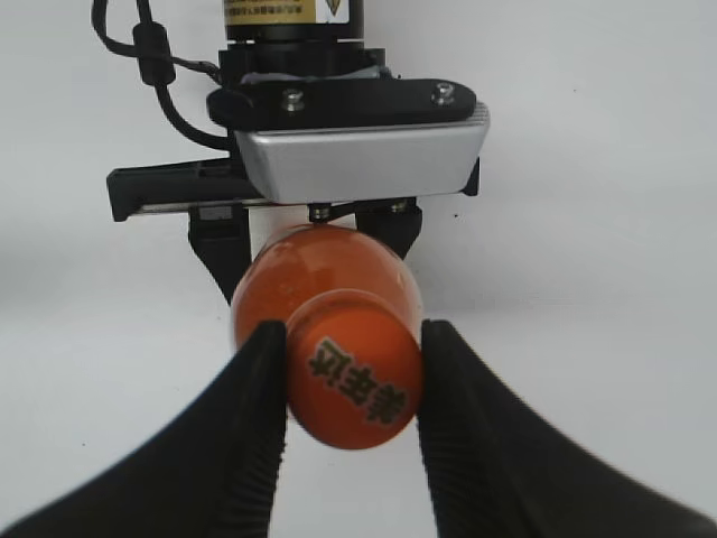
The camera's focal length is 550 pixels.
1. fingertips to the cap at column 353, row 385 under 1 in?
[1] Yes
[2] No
1
